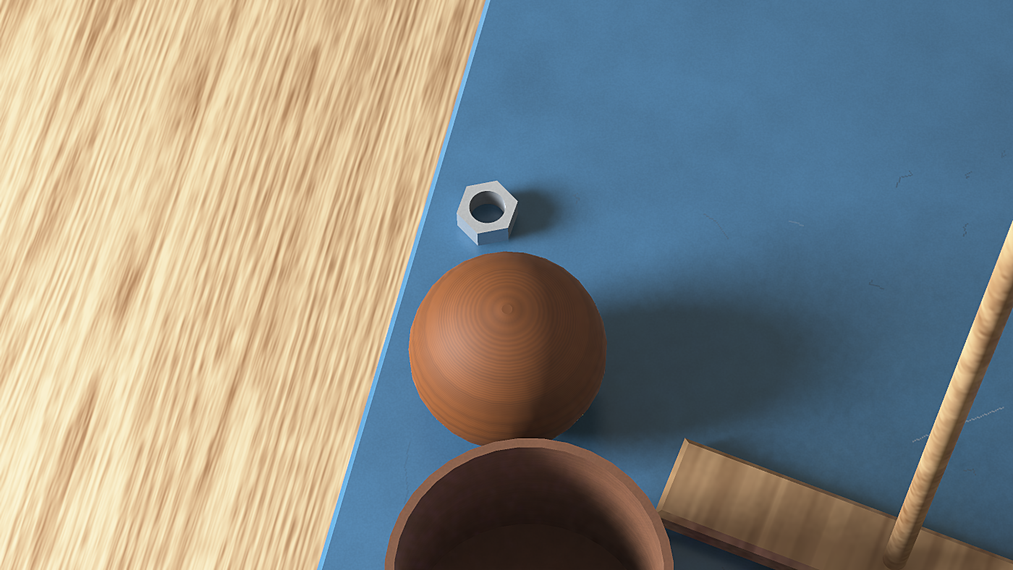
Tell me the distance from the viewpoint to the point at column 773, row 479. (in centimetres)
=> 85.6
Tell me the distance from the viewpoint to the nut near column 487, row 197. (in centimetres)
=> 90.9
Tell me the distance from the viewpoint to the ball near column 507, row 349. (in centimetres)
=> 82.0
Tell me the distance from the viewpoint to the point at column 318, row 553. (in centimetres)
=> 171.0
Tell me the distance from the viewpoint to the point at column 605, row 490. (in centimetres)
=> 80.6
Tell me the distance from the viewpoint to the point at column 649, row 70. (in centimetres)
=> 93.7
how far the point at column 469, row 361 from the point at column 773, row 479
(in centimetres)
=> 11.5
